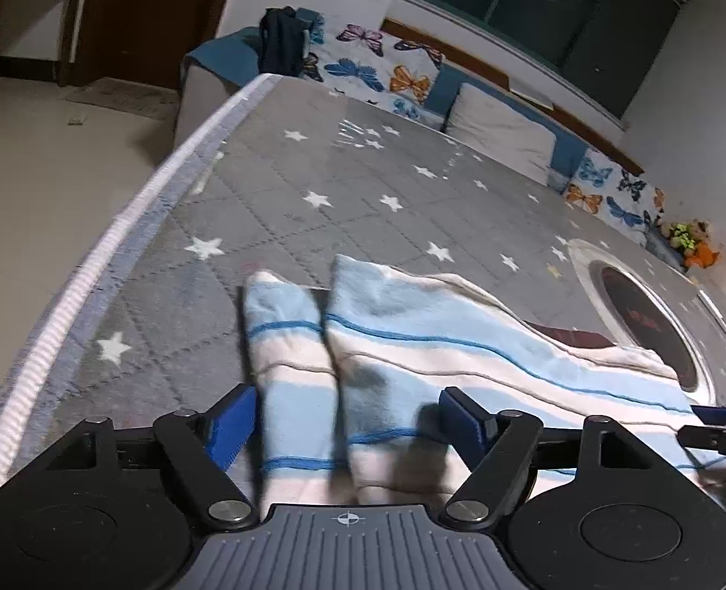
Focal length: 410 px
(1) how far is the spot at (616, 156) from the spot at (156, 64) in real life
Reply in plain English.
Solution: Somewhere around 9.5 ft.
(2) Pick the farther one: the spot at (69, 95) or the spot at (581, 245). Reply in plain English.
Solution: My answer is the spot at (69, 95).
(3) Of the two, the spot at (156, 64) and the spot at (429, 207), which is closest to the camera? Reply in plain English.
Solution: I'd say the spot at (429, 207).
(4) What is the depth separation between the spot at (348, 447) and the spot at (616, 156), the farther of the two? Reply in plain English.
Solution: My estimate is 6.6 ft.
